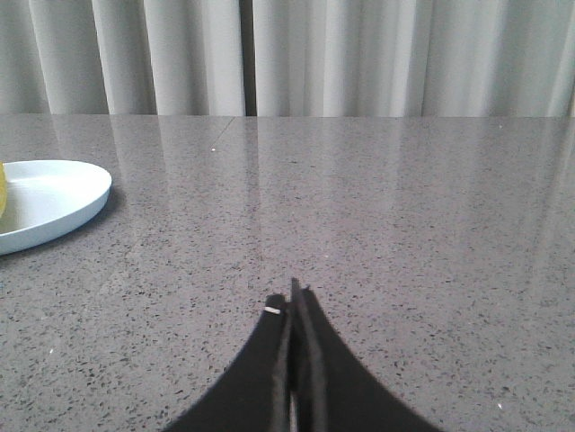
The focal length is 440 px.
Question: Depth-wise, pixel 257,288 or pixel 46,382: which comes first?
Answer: pixel 46,382

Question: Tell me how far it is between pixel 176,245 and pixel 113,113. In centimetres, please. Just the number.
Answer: 51.9

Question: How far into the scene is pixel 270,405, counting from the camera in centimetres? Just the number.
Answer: 6.7

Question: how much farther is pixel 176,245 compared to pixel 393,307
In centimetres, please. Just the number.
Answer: 7.4

